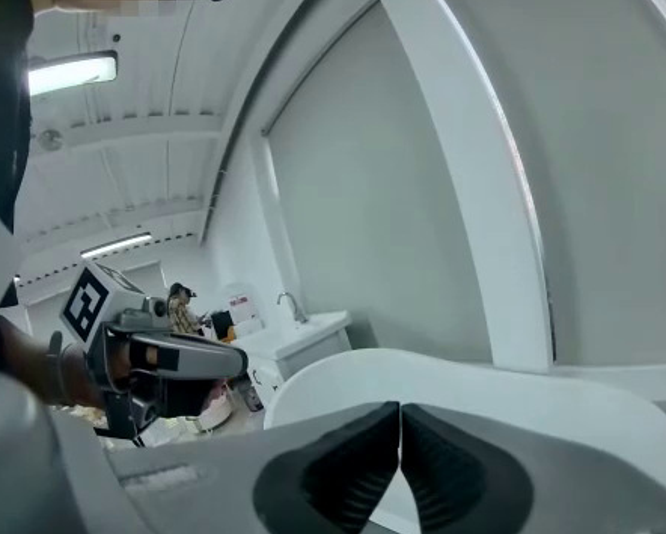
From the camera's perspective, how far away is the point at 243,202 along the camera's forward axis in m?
2.515

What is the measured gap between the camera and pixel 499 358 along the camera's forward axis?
2.125ft

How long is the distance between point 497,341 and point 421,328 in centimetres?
48.7

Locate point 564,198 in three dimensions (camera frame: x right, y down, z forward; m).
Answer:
(0.765, -0.268, 0.517)

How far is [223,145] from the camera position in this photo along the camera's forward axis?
244.2 centimetres

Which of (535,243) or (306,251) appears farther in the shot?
(306,251)

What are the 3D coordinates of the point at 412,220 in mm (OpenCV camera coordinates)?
(375, -231, 1057)

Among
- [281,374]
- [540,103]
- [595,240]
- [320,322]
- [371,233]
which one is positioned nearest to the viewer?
[595,240]

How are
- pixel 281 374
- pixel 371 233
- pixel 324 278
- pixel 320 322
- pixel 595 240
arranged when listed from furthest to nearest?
pixel 324 278, pixel 320 322, pixel 371 233, pixel 281 374, pixel 595 240

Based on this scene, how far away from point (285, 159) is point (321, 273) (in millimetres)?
1049

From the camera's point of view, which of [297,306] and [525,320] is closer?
[525,320]

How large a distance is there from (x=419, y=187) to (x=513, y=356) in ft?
2.728

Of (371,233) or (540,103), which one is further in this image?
(371,233)

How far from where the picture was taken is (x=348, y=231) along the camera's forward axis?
1.449 meters

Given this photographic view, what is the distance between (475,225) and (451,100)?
1.556 ft

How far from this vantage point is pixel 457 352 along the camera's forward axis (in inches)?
37.63

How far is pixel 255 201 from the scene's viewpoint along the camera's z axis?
221.4 centimetres

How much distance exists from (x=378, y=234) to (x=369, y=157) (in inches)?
16.92

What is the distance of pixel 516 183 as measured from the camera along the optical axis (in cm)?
54.0

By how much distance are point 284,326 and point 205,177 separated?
270.8 cm

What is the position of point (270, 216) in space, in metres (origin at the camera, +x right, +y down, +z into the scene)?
(-0.571, -0.455, 2.118)

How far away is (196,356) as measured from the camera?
0.183 metres

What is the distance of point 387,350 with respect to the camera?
1.067 metres
